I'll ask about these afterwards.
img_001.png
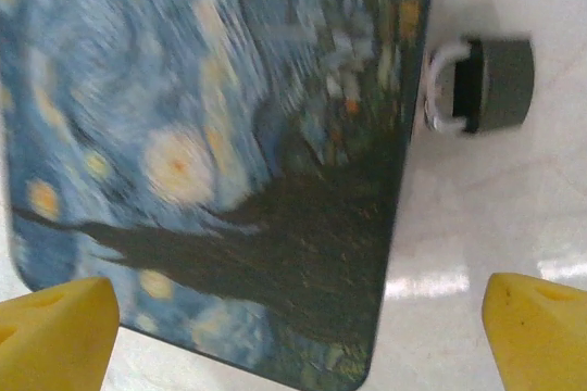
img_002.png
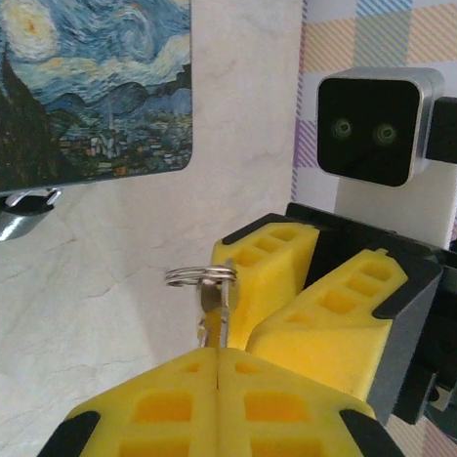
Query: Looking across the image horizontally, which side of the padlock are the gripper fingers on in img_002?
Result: Right.
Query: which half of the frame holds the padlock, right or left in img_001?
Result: Right.
